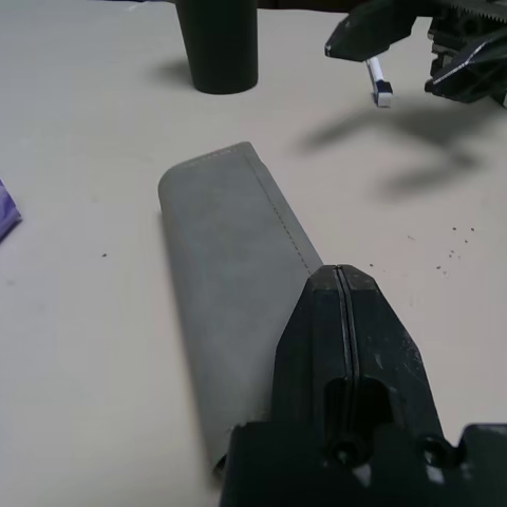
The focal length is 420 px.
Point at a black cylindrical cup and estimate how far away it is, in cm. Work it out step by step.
Location: (218, 26)
Opposite edges: (185, 47), (257, 47)
Apparent span = 257 - 185 = 72 px
Real span ~ 6.3 cm
Depth = focal length * real span / apparent span = 420 * 6.3 / 72 = 36.8 cm
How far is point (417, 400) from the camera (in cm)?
7.6
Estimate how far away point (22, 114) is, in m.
0.343
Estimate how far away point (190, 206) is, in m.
0.194
